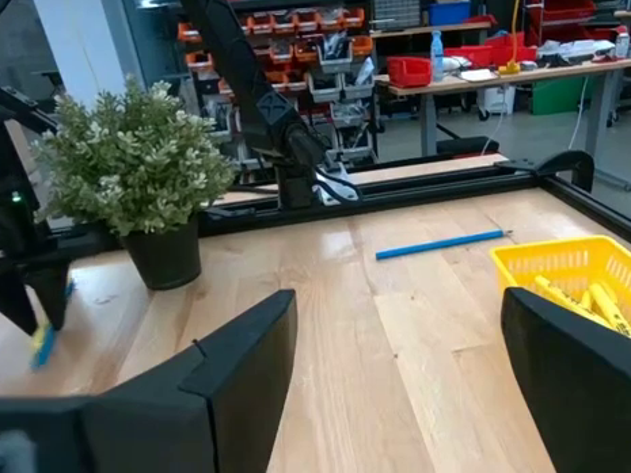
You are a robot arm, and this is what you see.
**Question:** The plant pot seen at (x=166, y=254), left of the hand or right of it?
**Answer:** left

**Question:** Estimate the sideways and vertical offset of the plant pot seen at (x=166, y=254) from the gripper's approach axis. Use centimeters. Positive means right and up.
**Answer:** -21.4, -13.2

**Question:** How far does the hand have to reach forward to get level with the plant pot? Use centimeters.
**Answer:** 32.9

